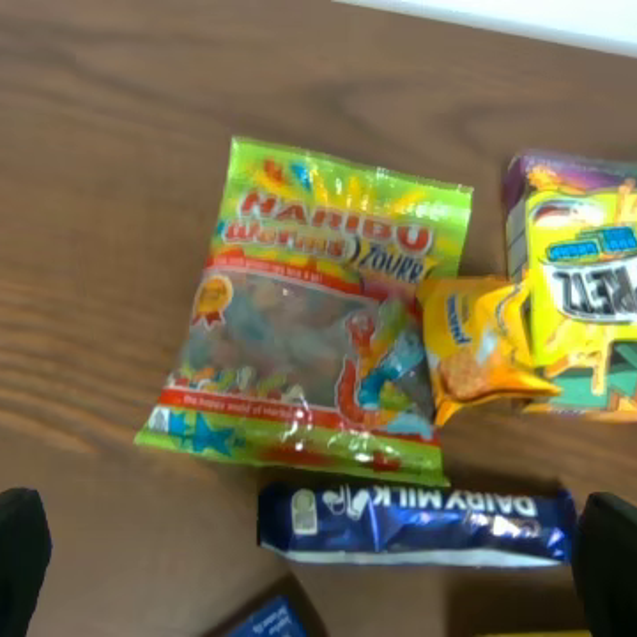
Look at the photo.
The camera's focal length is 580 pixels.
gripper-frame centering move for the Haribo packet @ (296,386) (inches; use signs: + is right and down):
[-0.2, 3.0]
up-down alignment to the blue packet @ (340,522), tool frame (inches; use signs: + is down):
4.7
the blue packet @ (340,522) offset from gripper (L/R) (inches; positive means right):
0.6
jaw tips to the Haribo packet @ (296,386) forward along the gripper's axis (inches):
6.3
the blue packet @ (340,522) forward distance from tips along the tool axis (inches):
4.6
